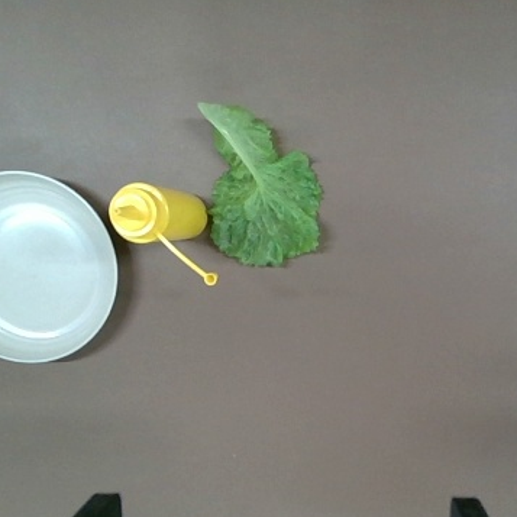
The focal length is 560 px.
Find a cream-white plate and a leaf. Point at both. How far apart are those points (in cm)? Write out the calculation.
Cream-white plate: pixel (23, 267), depth ≈ 59.2 cm
Leaf: pixel (268, 196), depth ≈ 55.7 cm
Difference across the image ≈ 27.3 cm
Depth difference = 59.2 − 55.7 = 3.5 cm
Distance = √(difference across the image² + depth difference²) = √(27.3² + 3.5²) = 27.5 cm
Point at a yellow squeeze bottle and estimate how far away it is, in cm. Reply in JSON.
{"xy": [148, 213], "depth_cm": 43.5}
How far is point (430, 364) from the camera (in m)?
0.600
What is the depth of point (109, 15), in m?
0.554
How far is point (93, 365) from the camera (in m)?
0.613
